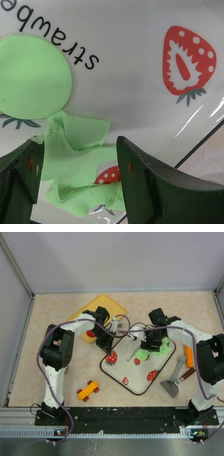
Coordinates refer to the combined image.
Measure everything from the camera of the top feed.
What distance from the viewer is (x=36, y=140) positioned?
0.425 feet

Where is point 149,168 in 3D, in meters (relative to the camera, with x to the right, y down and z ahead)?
(0.016, 0.025, 0.090)

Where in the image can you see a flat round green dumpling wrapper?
(24, 77)

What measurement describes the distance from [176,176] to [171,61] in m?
0.11

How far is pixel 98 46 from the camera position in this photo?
14.7 centimetres

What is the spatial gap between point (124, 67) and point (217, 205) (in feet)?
0.41

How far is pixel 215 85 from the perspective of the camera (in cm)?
19.1

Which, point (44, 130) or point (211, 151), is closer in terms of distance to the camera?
point (44, 130)

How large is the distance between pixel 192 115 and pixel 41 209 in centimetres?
17.9

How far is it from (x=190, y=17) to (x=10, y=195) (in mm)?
164

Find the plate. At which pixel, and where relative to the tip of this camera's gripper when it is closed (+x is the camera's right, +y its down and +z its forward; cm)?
(138,93), offset (4.6, -3.7, 2.6)

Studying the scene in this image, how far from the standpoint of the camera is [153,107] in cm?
18.3

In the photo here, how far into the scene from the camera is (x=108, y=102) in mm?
169

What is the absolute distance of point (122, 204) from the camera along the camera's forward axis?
20.5 cm

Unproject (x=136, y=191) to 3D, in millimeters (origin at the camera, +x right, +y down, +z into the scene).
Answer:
(11, 39, 101)

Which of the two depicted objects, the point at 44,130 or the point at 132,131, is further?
the point at 132,131

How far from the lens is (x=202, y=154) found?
0.23 meters

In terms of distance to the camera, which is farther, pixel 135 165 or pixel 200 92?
pixel 200 92

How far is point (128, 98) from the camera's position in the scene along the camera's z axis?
0.17 metres
